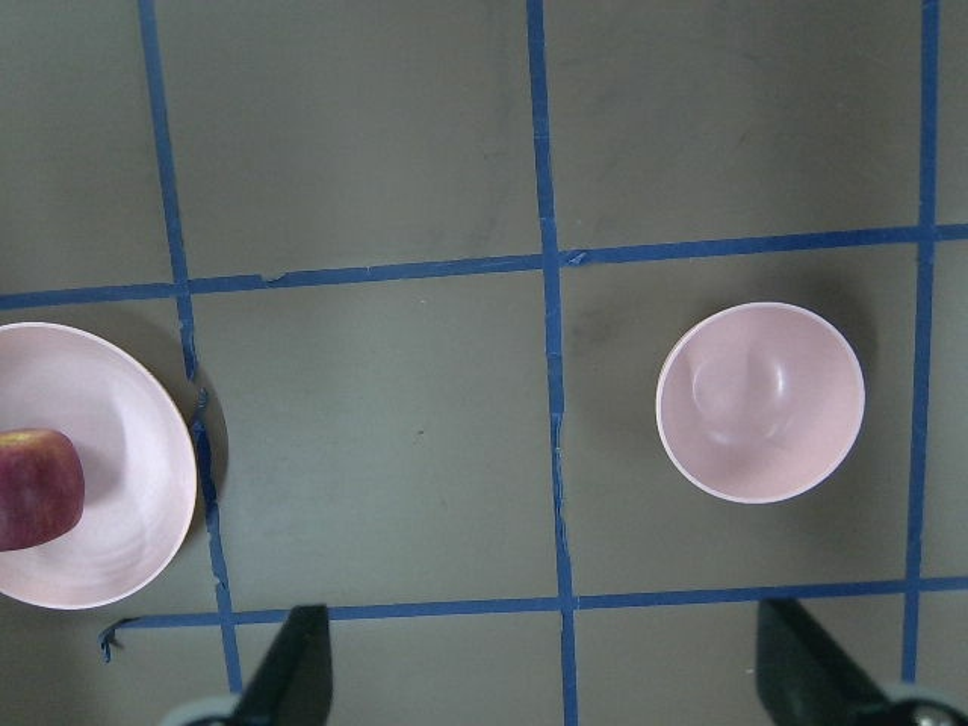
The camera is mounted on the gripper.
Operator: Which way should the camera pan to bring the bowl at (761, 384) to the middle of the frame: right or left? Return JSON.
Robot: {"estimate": "right"}
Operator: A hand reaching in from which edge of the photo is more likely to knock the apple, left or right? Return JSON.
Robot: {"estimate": "left"}
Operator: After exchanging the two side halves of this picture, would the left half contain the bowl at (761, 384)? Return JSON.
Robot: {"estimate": "yes"}
